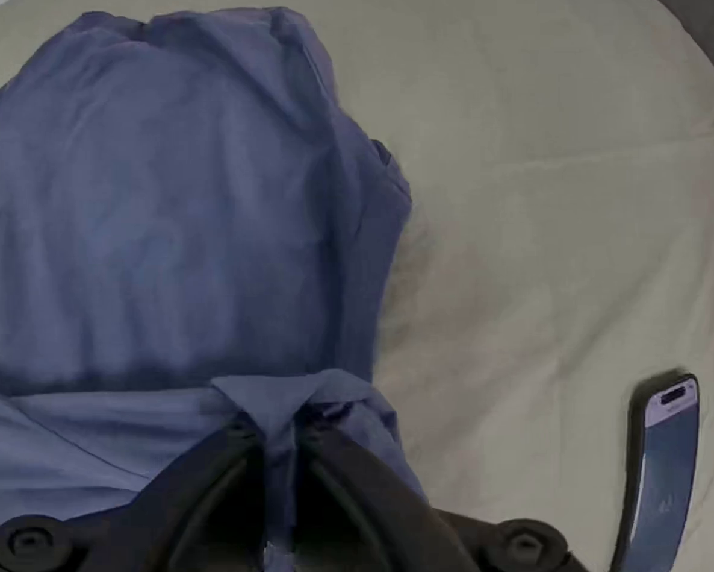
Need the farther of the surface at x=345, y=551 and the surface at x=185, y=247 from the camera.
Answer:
surface at x=185, y=247
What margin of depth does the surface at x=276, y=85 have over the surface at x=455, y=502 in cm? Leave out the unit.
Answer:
2.4
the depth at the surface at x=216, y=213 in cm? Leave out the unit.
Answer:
14.7
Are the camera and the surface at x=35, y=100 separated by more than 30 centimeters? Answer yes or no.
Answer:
No.
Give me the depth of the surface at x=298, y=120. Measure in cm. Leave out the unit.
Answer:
15.6
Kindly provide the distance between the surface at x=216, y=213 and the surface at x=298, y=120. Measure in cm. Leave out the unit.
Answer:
6.2
